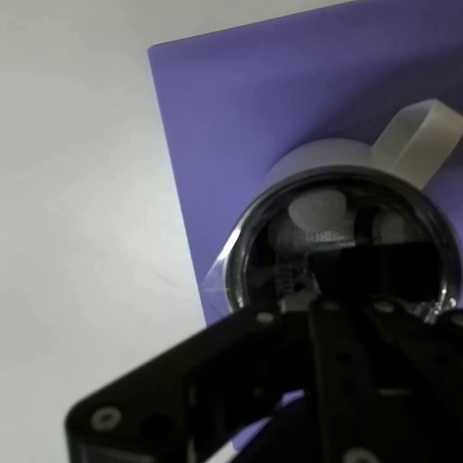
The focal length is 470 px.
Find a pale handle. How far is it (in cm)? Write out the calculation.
Position in the image: (413, 146)
Edge pixels: (394, 174), (443, 104)
Span in pixels = sqrt((443 - 394)^2 + (174 - 104)^2) = 85 px
True span: about 3.1 cm
Distance from the camera = focal length * true span / span in pixels = 470 * 3.1 / 85 = 17.1 cm
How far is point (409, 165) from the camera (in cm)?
17.2
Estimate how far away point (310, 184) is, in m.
0.171
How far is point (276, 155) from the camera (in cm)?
26.1
